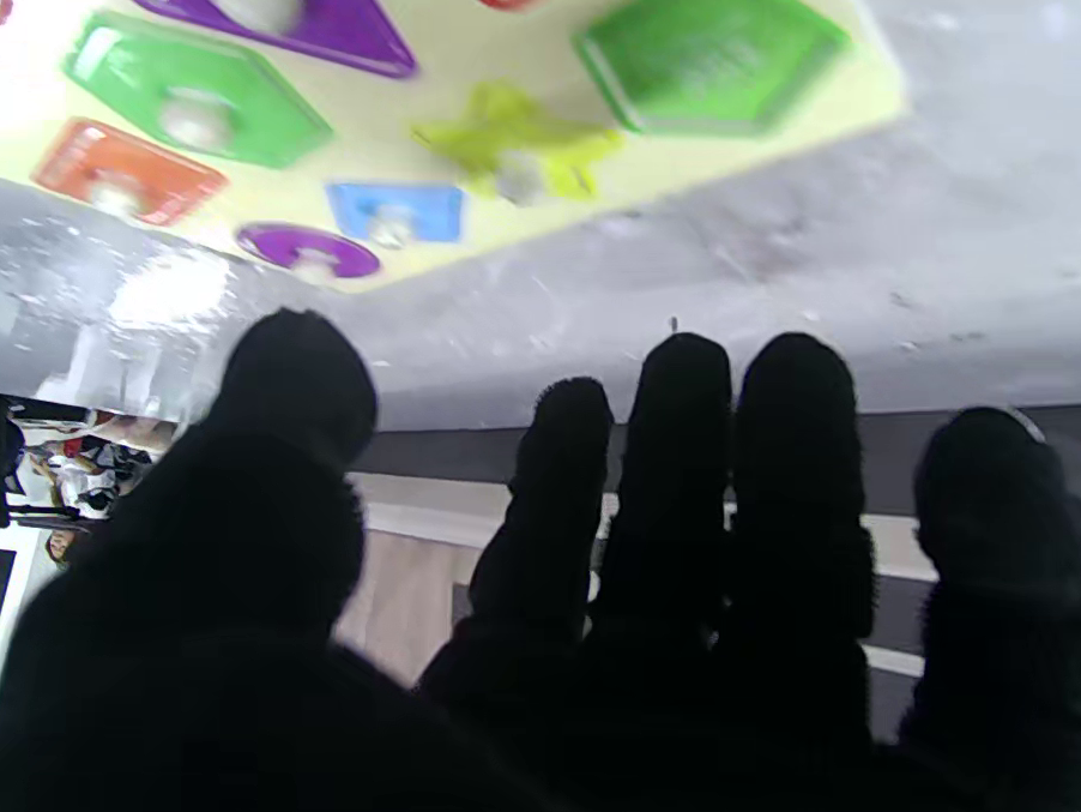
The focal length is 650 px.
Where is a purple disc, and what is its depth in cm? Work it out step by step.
Pixel: (273, 240)
Opposite edges: (239, 237), (379, 262)
Apparent size = √((379 - 239)² + (262 - 237)²) = 142 px
Real size ≈ 4.7 cm
Distance from the camera = focal length · real size / apparent size = 650 · 4.7 / 142 = 21.5 cm
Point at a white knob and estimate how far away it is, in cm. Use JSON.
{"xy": [194, 114], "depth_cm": 15.5}
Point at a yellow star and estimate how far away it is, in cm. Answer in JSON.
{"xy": [519, 150], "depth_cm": 16.1}
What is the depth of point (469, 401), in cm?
49.5
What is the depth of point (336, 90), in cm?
14.4
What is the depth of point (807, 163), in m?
0.166
